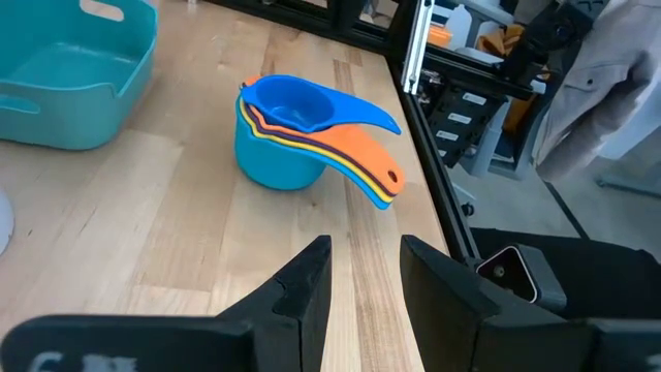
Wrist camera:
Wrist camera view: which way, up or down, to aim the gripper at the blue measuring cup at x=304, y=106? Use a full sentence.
Per the wrist feed, pointing the jaws at the blue measuring cup at x=304, y=106 needs a move up.
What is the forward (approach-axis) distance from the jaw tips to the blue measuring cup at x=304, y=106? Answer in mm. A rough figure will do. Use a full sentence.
The fingertips would come level with the blue measuring cup at x=304, y=106 after a forward move of 185 millimeters.
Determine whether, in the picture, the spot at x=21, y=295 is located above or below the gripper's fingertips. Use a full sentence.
The spot at x=21, y=295 appears below the gripper's fingertips in the picture.
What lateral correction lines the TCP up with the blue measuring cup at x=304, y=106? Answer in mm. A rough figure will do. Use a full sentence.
The lateral move that lines the hand up with the blue measuring cup at x=304, y=106 is 35 millimeters to the left.
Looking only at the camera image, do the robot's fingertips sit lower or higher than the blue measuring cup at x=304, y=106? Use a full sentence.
The robot's fingertips are lower in the camera image.
